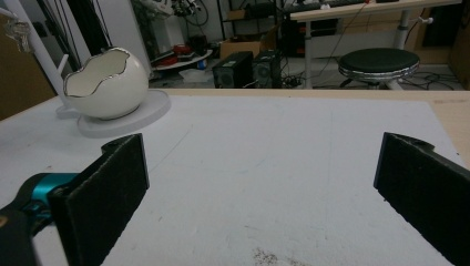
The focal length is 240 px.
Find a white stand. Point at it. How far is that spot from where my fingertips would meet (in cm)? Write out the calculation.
Where the fingertips would meet: pixel (253, 146), depth ≈ 11.2 cm
White stand: pixel (95, 128), depth ≈ 39.5 cm
Forward = object depth - fingertip depth = 39.5 - 11.2 = 28.3 cm
Right of the fingertips ≈ -23.7 cm
Down from the fingertips ≈ -1.4 cm
Total distance = √(forward² + right² + down²) = √(28.3² + (-23.7)² + (-1.4)²) = 36.9 cm
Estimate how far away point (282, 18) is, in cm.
261.1
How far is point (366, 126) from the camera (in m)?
0.310
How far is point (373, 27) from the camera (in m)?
1.859
